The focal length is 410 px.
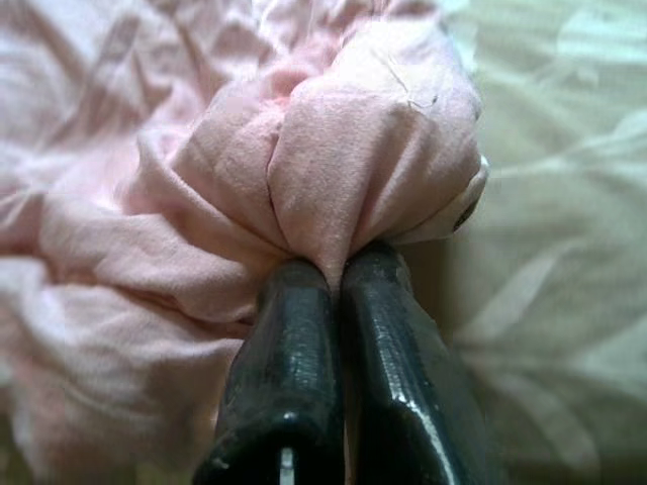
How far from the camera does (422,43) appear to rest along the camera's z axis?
4.80 inches

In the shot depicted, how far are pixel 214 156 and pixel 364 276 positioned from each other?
0.049 m

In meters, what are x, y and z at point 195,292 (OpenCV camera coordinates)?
(-0.031, 0.013, 0.099)

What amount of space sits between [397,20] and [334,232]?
0.103 meters

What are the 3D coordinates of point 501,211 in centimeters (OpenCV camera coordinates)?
(6.5, -1.0, 14.4)

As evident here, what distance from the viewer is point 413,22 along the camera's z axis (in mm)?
146

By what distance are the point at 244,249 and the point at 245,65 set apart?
113 millimetres

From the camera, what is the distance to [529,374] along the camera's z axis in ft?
0.426

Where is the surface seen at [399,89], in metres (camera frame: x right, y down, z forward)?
(0.018, -0.034, 0.092)

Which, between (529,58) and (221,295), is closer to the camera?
(221,295)

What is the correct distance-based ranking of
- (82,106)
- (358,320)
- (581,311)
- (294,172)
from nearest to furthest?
1. (358,320)
2. (294,172)
3. (581,311)
4. (82,106)

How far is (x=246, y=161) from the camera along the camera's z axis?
9.4cm

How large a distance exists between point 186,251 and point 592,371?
131mm

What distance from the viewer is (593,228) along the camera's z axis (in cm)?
14.1

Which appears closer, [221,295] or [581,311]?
[221,295]

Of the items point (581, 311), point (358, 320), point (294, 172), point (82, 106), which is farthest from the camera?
point (82, 106)

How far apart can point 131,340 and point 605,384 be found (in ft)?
0.466

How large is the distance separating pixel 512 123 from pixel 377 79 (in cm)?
9.4

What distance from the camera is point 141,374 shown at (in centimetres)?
9.2

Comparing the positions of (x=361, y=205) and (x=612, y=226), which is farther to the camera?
(x=612, y=226)

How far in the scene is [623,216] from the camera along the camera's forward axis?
0.141m

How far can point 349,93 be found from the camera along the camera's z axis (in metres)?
0.089

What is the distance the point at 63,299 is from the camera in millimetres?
103
